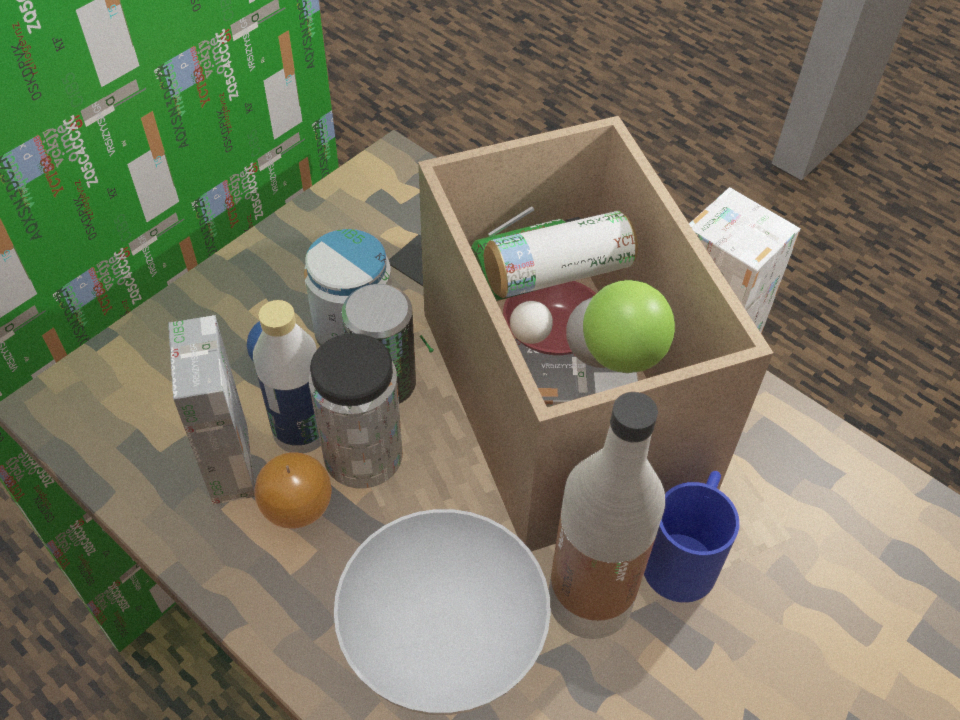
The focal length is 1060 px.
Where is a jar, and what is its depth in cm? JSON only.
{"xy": [357, 409], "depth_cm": 90.3}
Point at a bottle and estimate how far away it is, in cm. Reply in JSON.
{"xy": [286, 377], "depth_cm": 93.2}
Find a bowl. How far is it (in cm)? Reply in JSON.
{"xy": [442, 611], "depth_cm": 93.4}
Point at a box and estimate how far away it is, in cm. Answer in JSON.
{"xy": [211, 408], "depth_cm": 87.9}
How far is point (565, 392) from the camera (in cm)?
99.3
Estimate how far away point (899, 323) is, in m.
2.251
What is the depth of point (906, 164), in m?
2.548
